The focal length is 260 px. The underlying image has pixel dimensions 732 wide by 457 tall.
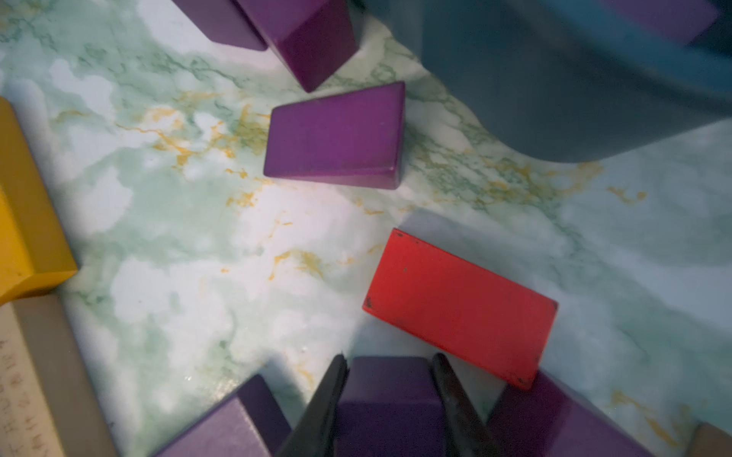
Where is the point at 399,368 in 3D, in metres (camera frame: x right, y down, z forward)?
(0.007, 0.048, 0.091)

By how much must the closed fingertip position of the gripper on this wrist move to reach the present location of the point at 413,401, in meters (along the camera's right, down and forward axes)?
(0.008, -0.005, -0.026)

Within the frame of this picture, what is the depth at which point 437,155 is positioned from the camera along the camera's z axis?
0.11m

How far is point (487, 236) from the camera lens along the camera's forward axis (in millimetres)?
105

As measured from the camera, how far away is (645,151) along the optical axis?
0.341 feet

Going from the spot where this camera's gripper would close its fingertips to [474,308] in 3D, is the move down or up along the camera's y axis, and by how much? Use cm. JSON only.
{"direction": "up", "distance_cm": 2.3}

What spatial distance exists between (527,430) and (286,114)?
0.452ft

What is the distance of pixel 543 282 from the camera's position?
0.334 ft

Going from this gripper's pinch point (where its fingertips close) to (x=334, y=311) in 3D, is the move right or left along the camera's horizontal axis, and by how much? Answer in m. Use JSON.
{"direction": "left", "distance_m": 0.019}

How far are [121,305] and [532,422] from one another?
16.6cm

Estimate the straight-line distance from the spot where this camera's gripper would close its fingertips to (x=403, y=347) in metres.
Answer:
0.01

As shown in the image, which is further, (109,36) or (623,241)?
(109,36)

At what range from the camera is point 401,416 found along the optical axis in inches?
2.70

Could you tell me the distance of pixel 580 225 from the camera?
10.3 centimetres

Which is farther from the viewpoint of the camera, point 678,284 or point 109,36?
point 109,36

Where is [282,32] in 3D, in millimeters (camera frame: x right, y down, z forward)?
(-34, -62, 88)

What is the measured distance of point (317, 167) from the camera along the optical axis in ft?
0.33

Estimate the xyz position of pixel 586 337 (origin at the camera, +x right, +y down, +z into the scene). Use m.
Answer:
(0.079, 0.041, 0.099)

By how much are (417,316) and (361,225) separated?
4.1 cm

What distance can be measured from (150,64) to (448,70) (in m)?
0.14

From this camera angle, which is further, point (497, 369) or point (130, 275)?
point (130, 275)

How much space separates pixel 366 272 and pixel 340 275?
0.01 meters

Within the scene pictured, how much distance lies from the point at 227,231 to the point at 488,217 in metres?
0.11

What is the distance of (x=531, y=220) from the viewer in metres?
0.10

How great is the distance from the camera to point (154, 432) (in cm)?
10.6
